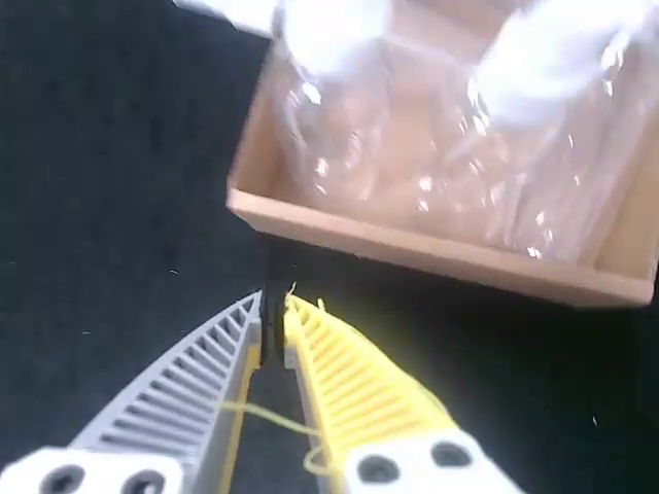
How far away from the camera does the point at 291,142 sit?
0.232 meters

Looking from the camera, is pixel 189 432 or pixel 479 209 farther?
pixel 479 209

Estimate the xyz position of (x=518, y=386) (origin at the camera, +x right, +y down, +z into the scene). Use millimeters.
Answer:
(88, 63, 205)

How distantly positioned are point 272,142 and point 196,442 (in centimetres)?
16.0

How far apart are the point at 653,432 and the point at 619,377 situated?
0.084 feet

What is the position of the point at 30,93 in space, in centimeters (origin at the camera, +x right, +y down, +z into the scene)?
(-16.5, -8.5, 26.9)

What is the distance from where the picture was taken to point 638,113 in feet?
0.673

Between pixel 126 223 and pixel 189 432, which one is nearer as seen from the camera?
pixel 189 432

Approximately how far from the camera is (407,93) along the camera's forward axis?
240 millimetres

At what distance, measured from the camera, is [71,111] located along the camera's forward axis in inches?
10.34

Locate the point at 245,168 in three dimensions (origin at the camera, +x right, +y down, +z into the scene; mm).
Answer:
(-29, -29, 188)

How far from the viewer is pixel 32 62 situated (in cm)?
27.3

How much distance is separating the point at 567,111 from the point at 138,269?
223mm

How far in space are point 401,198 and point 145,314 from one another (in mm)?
137

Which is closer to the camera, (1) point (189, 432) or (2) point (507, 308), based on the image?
(1) point (189, 432)

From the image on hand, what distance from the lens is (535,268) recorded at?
0.166m

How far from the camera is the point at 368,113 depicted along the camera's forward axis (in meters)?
0.239

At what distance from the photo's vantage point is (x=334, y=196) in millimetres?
233

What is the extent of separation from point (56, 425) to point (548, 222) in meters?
0.251

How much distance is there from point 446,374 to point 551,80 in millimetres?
146

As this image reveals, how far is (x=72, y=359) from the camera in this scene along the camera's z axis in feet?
0.750
